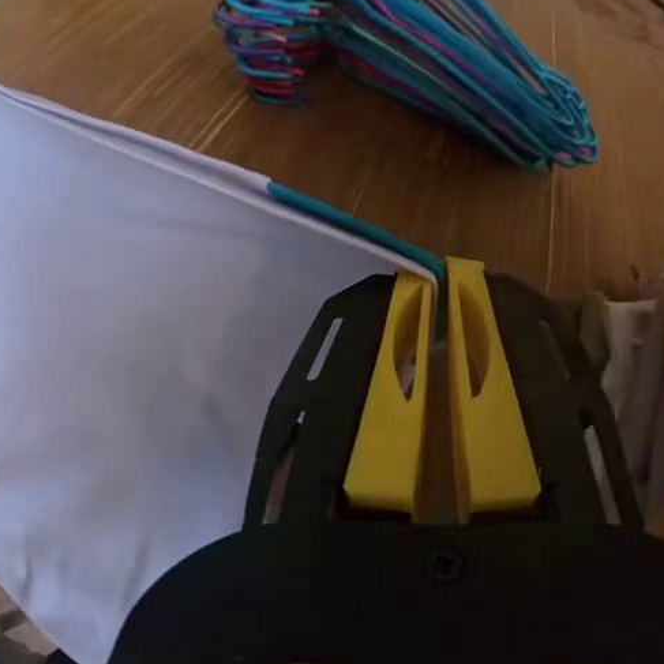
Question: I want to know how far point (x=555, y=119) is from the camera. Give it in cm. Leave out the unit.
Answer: 22.6

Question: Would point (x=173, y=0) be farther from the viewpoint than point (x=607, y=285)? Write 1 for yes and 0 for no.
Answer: 1

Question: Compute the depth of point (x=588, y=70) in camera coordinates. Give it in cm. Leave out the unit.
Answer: 45.4

